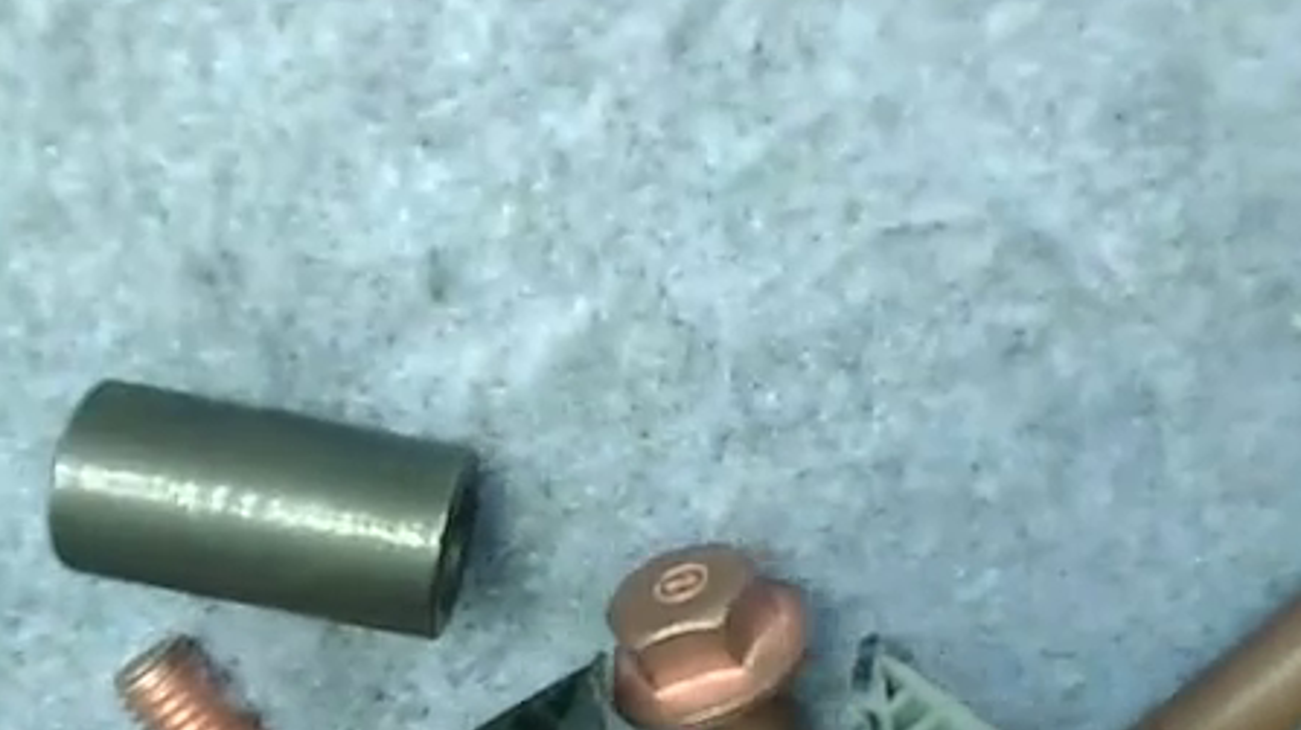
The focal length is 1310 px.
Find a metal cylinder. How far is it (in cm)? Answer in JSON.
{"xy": [184, 492], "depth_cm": 11.2}
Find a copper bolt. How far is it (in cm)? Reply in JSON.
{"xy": [173, 687], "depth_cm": 13.0}
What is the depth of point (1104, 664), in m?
0.130
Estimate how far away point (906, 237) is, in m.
0.114
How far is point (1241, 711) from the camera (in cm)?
12.2
